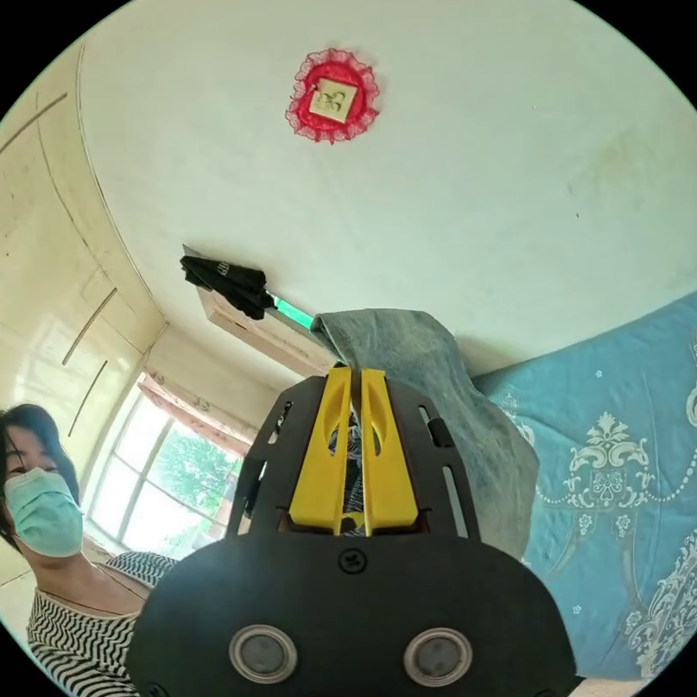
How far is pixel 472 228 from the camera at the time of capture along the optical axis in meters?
0.55

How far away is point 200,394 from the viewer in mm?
2812

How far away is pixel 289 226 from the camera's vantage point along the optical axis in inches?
34.41

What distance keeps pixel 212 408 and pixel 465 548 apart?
336.1 centimetres

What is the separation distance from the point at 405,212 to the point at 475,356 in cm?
63.2

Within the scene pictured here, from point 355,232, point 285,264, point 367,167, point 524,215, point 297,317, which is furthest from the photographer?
point 297,317

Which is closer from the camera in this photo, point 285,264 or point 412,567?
point 412,567

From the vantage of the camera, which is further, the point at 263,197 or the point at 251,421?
the point at 251,421

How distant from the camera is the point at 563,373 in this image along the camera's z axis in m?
0.59

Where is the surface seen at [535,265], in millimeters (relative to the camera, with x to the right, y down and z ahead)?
(494, -236, 516)

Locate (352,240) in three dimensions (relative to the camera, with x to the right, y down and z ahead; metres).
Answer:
(0.013, -0.375, 0.803)

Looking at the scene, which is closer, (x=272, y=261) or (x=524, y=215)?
(x=524, y=215)

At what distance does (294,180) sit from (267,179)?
121 mm

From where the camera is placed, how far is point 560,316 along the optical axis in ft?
1.89

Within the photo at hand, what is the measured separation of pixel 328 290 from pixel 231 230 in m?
0.56

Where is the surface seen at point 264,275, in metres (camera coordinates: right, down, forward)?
(-0.443, -0.394, 1.222)

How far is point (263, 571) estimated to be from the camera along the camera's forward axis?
0.04m

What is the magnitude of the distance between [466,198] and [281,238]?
72.3 centimetres

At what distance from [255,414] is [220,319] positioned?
1.40 m

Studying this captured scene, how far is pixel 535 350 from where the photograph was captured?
72.6 centimetres

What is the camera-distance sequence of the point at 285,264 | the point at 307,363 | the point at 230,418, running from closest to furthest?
the point at 285,264 < the point at 307,363 < the point at 230,418

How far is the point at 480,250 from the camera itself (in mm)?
585

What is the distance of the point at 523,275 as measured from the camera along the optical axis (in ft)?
1.83
